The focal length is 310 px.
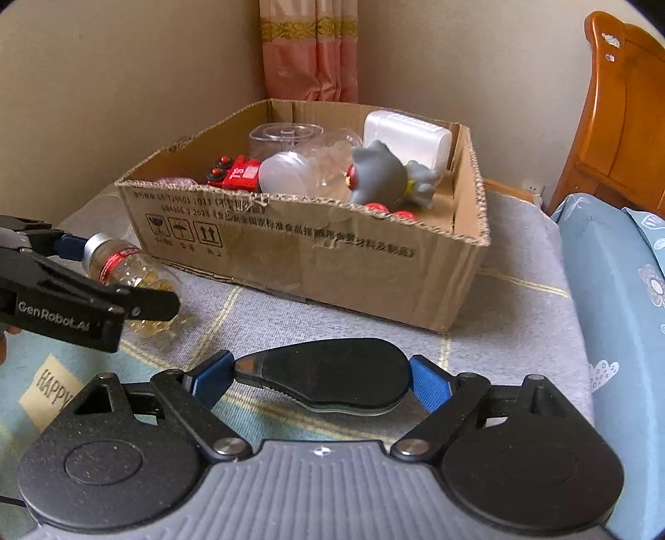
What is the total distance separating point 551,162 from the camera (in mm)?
768

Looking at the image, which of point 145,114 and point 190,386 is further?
point 145,114

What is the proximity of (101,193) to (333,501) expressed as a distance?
440mm

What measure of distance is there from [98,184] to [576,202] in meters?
1.07

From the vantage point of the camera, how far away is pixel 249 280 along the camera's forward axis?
0.21 metres

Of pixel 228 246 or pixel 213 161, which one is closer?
pixel 228 246

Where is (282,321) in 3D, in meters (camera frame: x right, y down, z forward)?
(-0.025, 0.024, 0.199)

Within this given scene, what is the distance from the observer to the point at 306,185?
0.701 feet

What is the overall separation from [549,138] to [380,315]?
39.67 inches

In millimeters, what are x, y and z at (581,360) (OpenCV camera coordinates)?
(200, 59, 170)

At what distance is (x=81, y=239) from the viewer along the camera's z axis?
0.18m

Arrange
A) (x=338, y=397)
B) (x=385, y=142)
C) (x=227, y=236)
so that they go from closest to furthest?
(x=338, y=397), (x=227, y=236), (x=385, y=142)

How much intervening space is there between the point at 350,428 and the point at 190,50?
66.5cm

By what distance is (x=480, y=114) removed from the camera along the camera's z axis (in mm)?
782

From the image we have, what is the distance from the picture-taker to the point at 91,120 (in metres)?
0.32

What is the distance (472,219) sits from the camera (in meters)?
0.17

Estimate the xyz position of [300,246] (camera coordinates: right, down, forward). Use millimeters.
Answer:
(-12, -21, 172)

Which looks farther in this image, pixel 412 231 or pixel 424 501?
pixel 412 231

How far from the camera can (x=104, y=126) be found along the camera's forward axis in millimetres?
348

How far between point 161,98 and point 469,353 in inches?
23.60

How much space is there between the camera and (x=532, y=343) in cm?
18.4

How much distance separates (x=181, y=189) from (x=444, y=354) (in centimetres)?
19.3

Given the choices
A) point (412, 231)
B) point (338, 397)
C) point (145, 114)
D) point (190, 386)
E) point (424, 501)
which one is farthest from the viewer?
point (145, 114)
